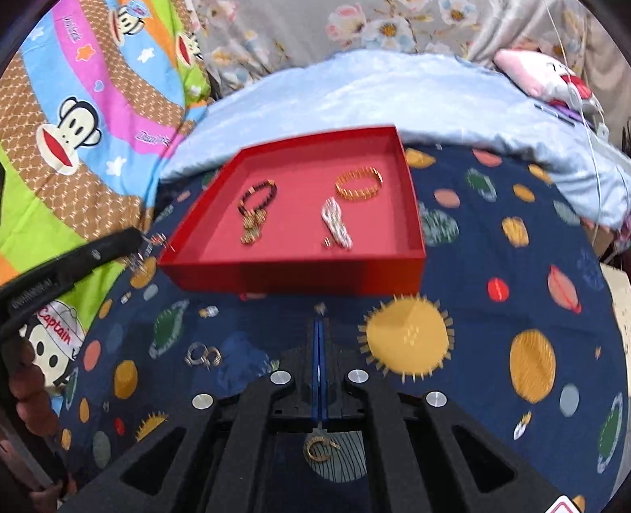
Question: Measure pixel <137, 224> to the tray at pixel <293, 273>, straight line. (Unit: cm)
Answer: Around 40.3 cm

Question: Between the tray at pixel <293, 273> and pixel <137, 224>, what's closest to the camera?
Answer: The tray at pixel <293, 273>

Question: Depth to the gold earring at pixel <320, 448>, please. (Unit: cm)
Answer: Around 12.9 cm

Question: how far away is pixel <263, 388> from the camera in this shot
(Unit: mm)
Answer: Around 68 mm

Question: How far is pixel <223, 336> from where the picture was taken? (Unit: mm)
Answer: Around 202 mm

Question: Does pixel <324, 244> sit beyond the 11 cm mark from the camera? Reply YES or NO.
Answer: YES

